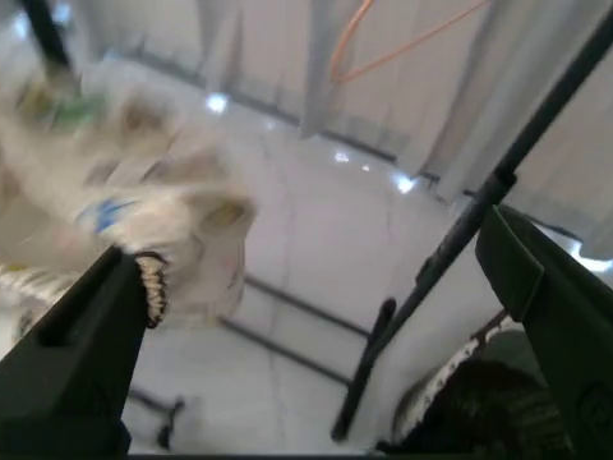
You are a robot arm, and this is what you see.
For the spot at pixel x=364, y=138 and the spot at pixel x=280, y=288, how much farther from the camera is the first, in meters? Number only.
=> 0.30
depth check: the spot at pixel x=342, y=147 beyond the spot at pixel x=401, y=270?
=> Yes
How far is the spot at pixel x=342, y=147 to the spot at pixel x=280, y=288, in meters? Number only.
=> 0.61
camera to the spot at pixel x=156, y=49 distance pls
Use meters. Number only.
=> 1.62
